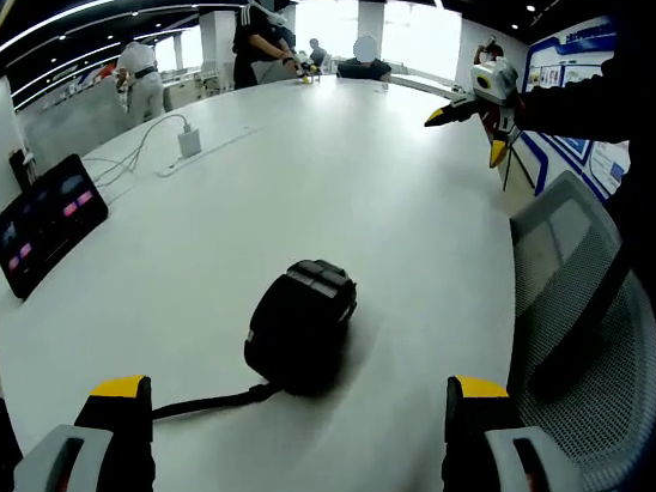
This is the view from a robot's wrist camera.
the spot at pixel (102, 326)-the spot at pixel (151, 170) closer to camera: The spot at pixel (102, 326)
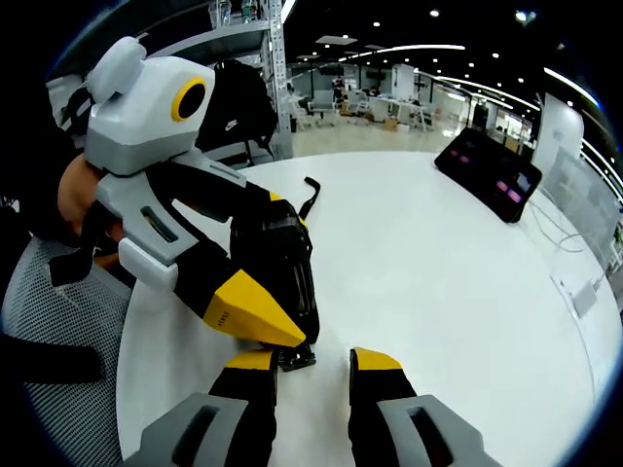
the spot at pixel (441, 320)-the spot at pixel (288, 386) closer to camera: The spot at pixel (288, 386)
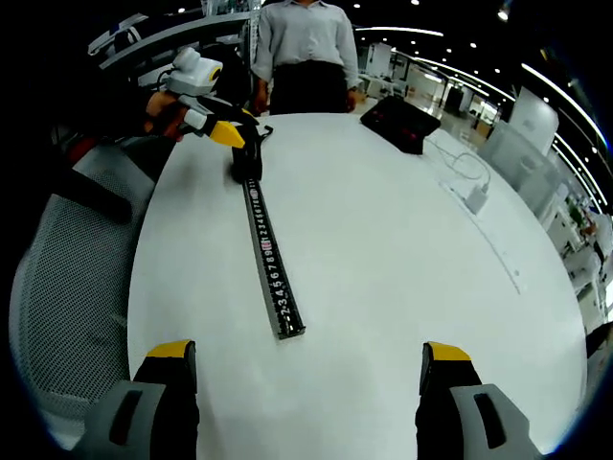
the spot at pixel (264, 367)-the spot at pixel (275, 228) closer to camera: The spot at pixel (264, 367)
